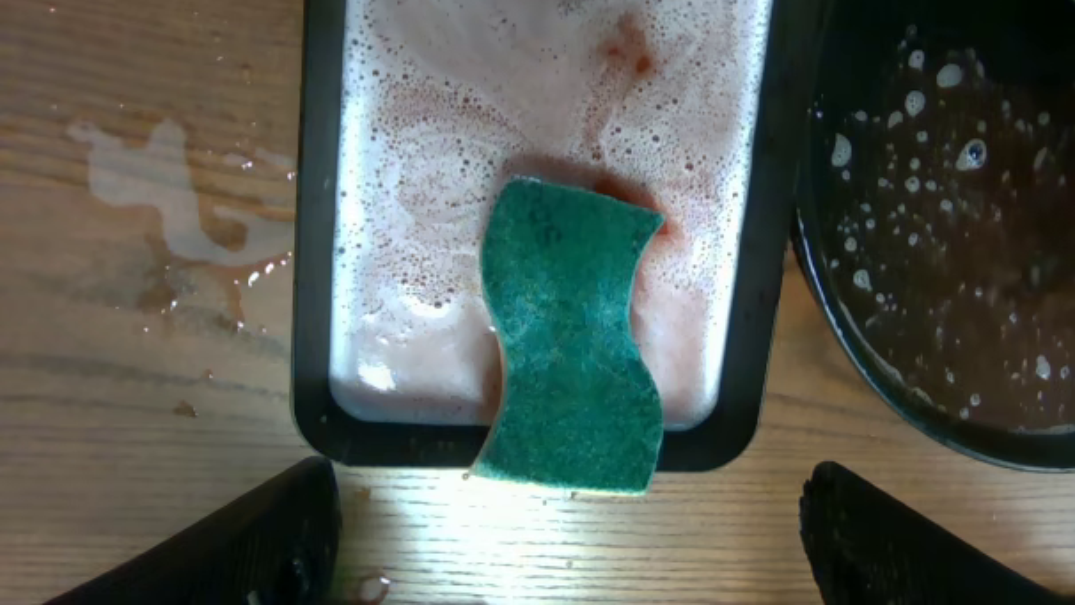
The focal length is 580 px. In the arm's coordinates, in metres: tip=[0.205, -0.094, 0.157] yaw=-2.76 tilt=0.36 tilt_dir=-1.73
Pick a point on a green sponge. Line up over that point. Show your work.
Green sponge: at (572, 329)
Spot straight below the gripper: (504, 321)
Error right in the picture ≈ 0.026 m
Error up in the picture ≈ -0.003 m
Picture right, in the arm's axes = (cos(yaw), sin(yaw)) = (cos(-2.76), sin(-2.76)) = (-0.928, -0.372)
Picture up, in the arm's axes = (-sin(yaw), cos(yaw)) = (0.372, -0.928)
Move = error right * picture right + error up * picture up = 0.026 * (-0.928, -0.372) + (-0.003) * (0.372, -0.928) = (-0.025, -0.007) m
Target = tip + move = (0.205, -0.094) + (-0.025, -0.007) = (0.180, -0.101) m
Distance to move = sqrt((-0.025)^2 + (-0.007)^2) = 0.026 m
Already lined up (within 0.02 m)? 0.026 >= 0.02, so no
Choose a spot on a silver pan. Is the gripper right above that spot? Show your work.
Silver pan: at (320, 233)
Spot straight below the gripper: (504, 321)
Error right in the picture ≈ -0.073 m
Error up in the picture ≈ 0.034 m
Picture right, in the arm's axes = (cos(yaw), sin(yaw)) = (cos(-2.76), sin(-2.76)) = (-0.928, -0.372)
Picture up, in the arm's axes = (-sin(yaw), cos(yaw)) = (0.372, -0.928)
Move = error right * picture right + error up * picture up = -0.073 * (-0.928, -0.372) + 0.034 * (0.372, -0.928) = (0.080, -0.004) m
Target = tip + move = (0.205, -0.094) + (0.080, -0.004) = (0.285, -0.098) m
Distance to move = sqrt(0.080^2 + (-0.004)^2) = 0.080 m
Lined up (within 0.02 m)? 0.080 >= 0.02, so no
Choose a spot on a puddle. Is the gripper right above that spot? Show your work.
Puddle: at (160, 190)
Spot straight below the gripper: (504, 321)
Error right in the picture ≈ -0.135 m
Error up in the picture ≈ 0.050 m
Picture right, in the arm's axes = (cos(yaw), sin(yaw)) = (cos(-2.76), sin(-2.76)) = (-0.928, -0.372)
Picture up, in the arm's axes = (-sin(yaw), cos(yaw)) = (0.372, -0.928)
Move = error right * picture right + error up * picture up = -0.135 * (-0.928, -0.372) + 0.050 * (0.372, -0.928) = (0.144, 0.004) m
Target = tip + move = (0.205, -0.094) + (0.144, 0.004) = (0.349, -0.090) m
Distance to move = sqrt(0.144^2 + 0.004^2) = 0.144 m
Lined up (within 0.02 m)? 0.144 >= 0.02, so no
